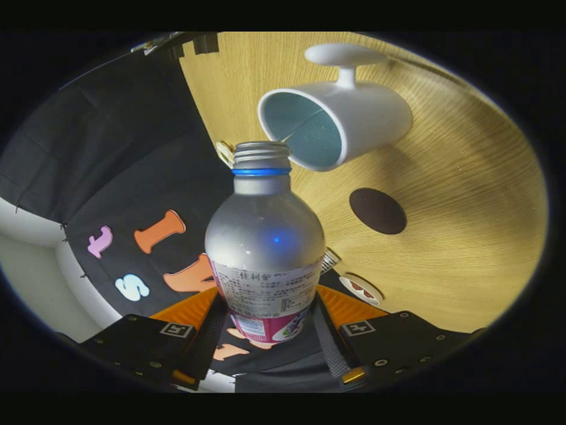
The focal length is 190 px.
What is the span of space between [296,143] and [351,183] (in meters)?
0.111

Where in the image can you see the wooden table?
(470, 236)

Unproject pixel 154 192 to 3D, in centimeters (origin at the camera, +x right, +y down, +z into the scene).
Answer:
(-47.8, -9.1, 60.6)

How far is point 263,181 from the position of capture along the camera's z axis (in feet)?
0.267

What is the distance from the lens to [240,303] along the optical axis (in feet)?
0.288

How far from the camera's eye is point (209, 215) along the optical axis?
2.186ft

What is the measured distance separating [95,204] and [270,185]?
880 mm

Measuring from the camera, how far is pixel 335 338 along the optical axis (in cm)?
6.6

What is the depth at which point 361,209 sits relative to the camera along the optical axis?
0.225 metres

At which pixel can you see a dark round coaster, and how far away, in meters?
[378, 210], 0.201 meters

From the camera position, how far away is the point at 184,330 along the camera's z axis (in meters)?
0.061

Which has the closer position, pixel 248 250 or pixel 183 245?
pixel 248 250

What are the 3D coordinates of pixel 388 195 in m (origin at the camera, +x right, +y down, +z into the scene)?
(0.106, -0.021, 0.173)

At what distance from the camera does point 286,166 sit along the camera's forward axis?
3.37 inches

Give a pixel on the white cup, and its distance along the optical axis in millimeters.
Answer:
[345,120], 77 millimeters

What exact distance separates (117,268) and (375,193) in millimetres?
898

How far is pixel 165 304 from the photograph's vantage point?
58.7 cm

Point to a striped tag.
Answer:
[330,259]

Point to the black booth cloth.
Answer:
[115, 176]

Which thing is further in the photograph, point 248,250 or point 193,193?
point 193,193

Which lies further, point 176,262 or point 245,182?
point 176,262

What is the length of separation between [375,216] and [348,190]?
0.049m

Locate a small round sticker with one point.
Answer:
(361,290)
